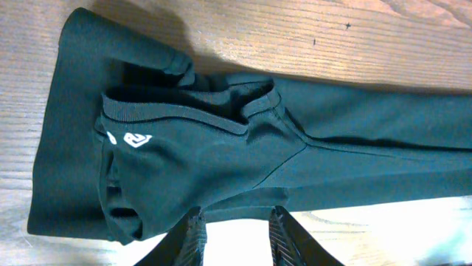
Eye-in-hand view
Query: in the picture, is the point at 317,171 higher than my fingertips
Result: Yes.
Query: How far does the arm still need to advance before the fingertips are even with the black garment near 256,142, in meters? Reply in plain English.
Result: To be level with the black garment near 256,142, the gripper must still advance 0.124 meters.
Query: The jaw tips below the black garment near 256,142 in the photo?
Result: Yes.
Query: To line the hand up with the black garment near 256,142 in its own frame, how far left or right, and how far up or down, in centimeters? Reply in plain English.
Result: To line the gripper up with the black garment near 256,142 in its own frame, it should move 1.7 centimeters right and 3.3 centimeters down.
